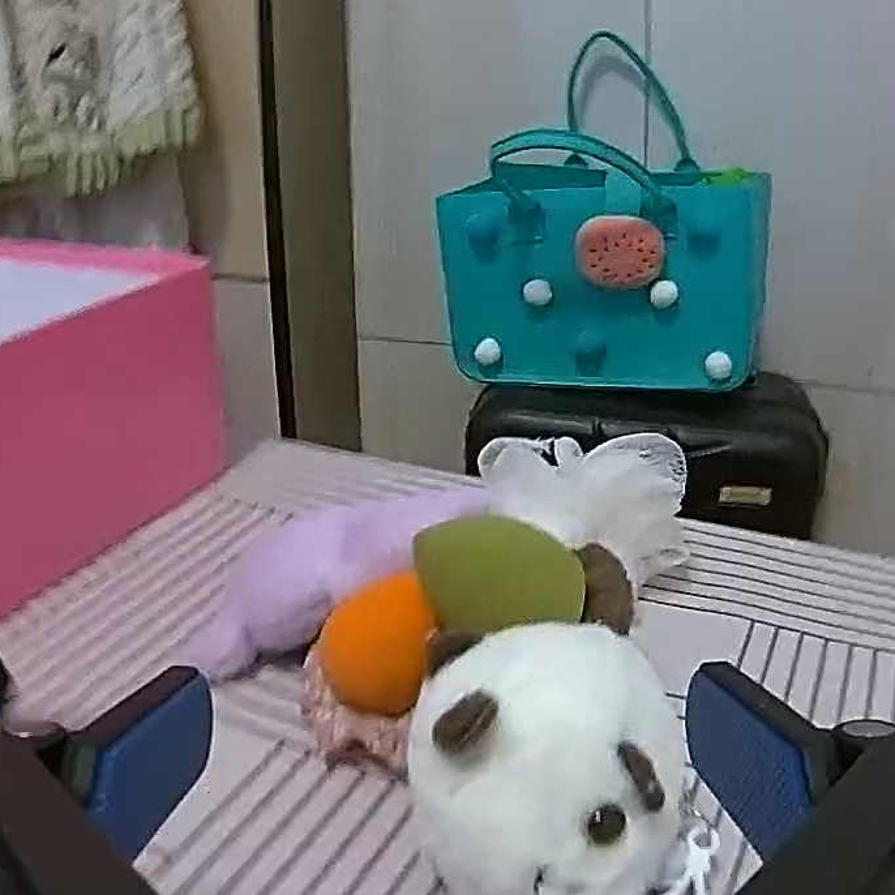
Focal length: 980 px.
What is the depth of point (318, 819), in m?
0.27
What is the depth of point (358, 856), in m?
0.26
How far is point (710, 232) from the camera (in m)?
0.86
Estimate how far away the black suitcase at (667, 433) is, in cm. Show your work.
Actual span ≈ 35.0 cm
Endpoints: (478, 398), (827, 463)
Apparent span = √((827 - 478)² + (463 - 398)²) = 355 px
Distance = focal length · actual span / apparent span = 980 · 35.0 / 355 = 96.6 cm
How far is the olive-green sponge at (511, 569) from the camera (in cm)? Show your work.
Actual span ≈ 4.7 cm
Endpoints: (419, 582), (580, 561)
Apparent span = √((580 - 419)² + (582 - 561)²) = 162 px
Distance = focal length · actual span / apparent span = 980 · 4.7 / 162 = 28.4 cm
